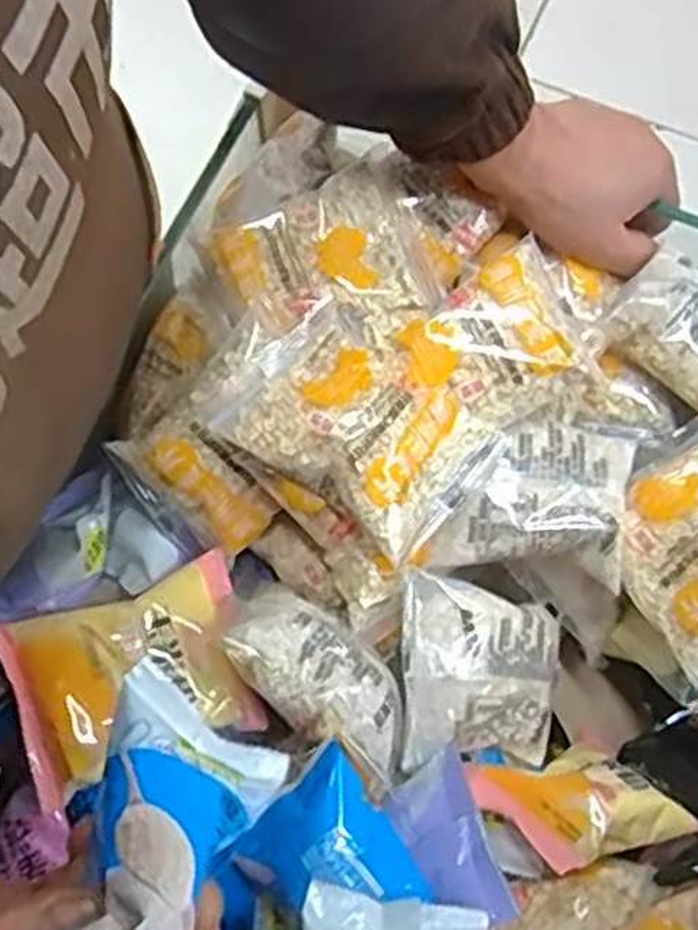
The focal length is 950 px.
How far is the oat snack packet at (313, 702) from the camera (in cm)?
39.8
